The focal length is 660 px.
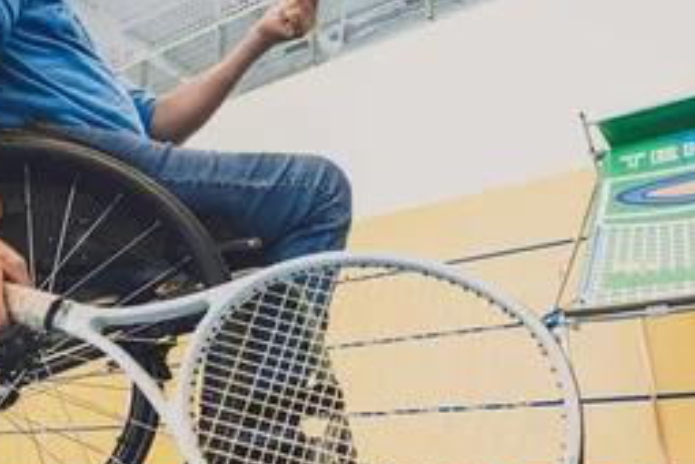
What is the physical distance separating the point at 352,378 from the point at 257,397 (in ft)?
3.96

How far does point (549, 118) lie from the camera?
2.92 meters

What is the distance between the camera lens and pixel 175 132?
4.82 feet

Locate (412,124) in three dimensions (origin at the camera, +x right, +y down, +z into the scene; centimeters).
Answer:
(33, -56, 334)

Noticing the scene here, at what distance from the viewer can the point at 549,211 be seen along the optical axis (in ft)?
9.22

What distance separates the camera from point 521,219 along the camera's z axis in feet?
9.41

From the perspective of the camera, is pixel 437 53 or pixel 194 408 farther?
pixel 437 53

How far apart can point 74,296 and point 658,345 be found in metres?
2.15

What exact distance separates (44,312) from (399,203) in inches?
104

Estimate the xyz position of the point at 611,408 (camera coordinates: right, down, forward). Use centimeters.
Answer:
(97, 63, 251)

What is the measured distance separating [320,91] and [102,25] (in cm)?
367

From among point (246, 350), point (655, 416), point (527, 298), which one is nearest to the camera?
point (246, 350)

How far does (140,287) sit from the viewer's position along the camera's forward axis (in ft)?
3.18

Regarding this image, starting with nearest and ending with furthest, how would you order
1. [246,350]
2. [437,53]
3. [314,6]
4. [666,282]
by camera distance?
[246,350]
[314,6]
[666,282]
[437,53]

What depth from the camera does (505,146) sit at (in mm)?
3016

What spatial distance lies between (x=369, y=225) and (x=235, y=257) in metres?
2.36

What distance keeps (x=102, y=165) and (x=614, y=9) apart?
266cm

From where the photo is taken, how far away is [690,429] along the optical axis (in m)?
2.36

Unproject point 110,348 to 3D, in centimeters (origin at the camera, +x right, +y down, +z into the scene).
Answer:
(-26, 12, 75)

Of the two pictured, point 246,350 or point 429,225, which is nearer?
point 246,350

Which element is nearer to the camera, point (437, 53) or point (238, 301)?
point (238, 301)

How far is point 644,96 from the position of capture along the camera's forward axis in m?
2.73

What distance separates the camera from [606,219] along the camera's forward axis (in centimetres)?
219
